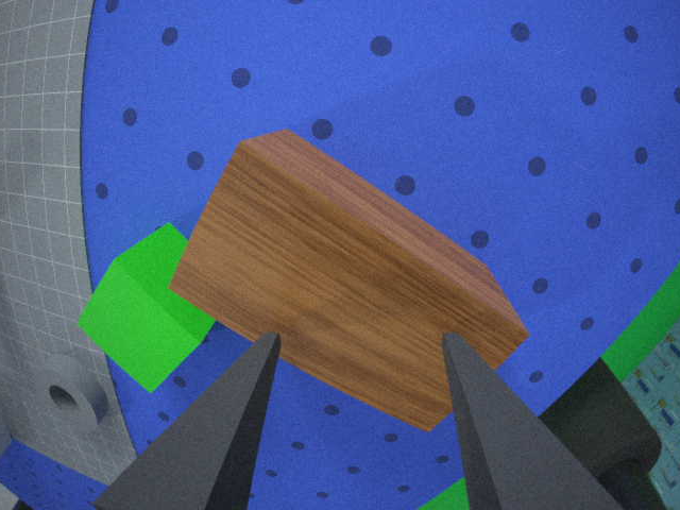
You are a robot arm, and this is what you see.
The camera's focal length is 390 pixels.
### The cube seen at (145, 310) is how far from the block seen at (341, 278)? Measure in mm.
89 mm.

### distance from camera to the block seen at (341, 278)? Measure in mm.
120 mm.

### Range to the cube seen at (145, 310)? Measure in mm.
148 mm.

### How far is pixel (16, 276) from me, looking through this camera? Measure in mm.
212 mm.

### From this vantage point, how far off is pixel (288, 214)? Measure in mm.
114 mm.

